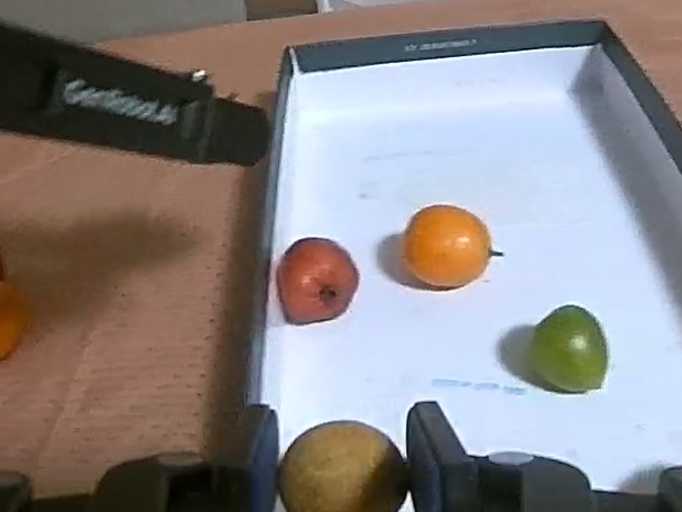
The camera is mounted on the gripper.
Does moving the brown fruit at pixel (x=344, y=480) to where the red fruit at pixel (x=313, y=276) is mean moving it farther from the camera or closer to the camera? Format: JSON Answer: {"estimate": "farther"}
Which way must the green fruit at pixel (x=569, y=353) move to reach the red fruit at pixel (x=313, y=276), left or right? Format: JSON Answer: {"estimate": "left"}
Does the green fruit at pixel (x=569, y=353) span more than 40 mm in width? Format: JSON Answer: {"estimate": false}
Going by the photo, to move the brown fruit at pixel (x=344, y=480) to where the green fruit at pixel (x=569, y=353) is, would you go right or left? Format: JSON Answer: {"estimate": "right"}
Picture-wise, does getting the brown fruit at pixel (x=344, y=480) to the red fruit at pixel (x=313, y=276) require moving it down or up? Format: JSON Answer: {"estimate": "up"}
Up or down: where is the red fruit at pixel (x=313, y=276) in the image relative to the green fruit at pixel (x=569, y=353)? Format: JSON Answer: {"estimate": "up"}
